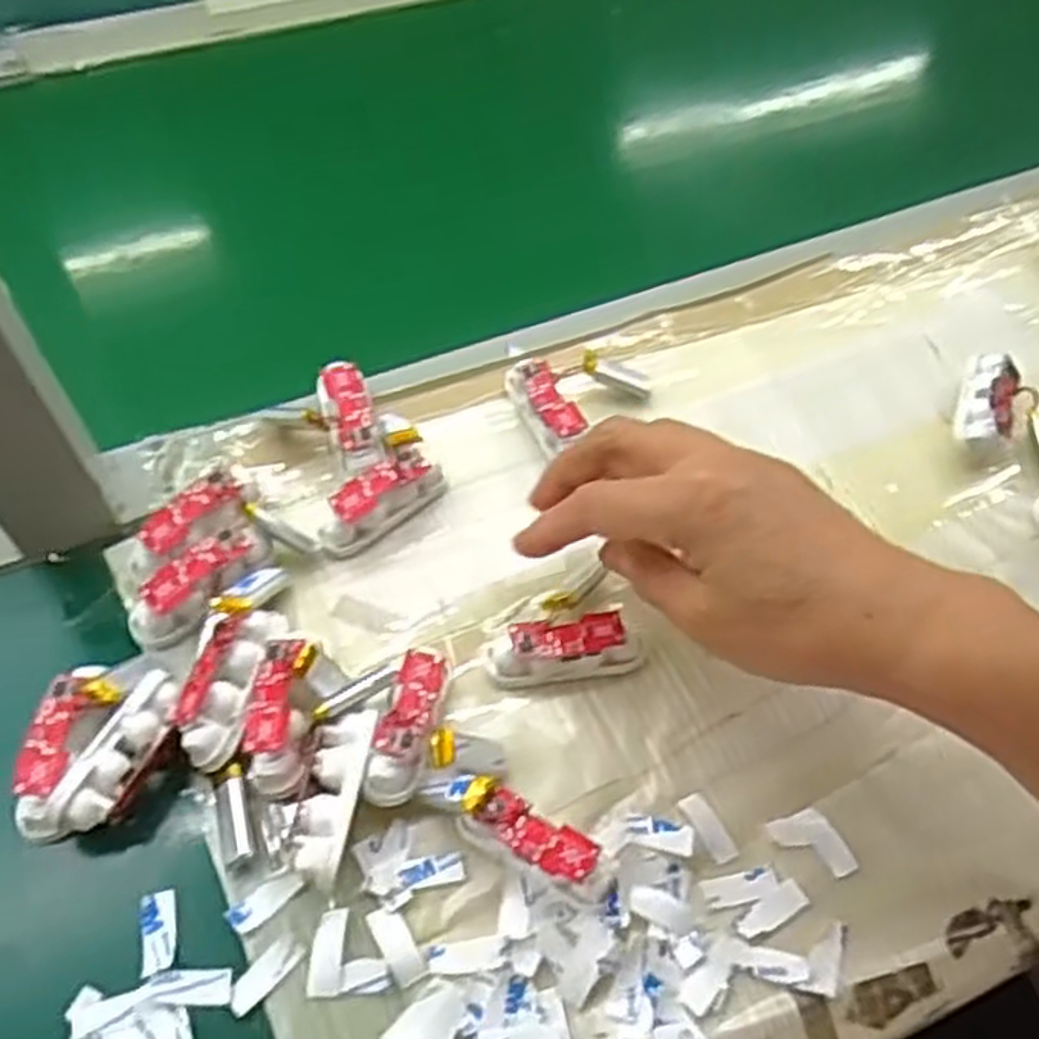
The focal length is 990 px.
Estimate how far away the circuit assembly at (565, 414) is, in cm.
45.8
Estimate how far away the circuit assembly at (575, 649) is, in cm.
38.7
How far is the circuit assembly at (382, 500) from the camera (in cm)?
41.8
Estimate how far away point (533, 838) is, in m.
0.334
